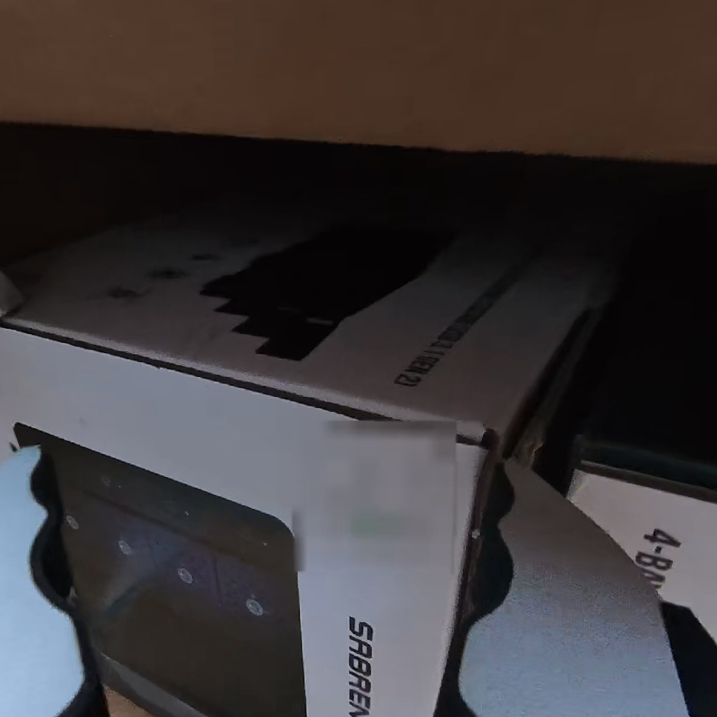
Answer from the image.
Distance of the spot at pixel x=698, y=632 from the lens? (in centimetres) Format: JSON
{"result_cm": 8.1}
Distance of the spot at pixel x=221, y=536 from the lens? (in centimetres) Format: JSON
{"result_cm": 20.0}
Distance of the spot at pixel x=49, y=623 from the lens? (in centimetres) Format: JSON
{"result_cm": 6.8}
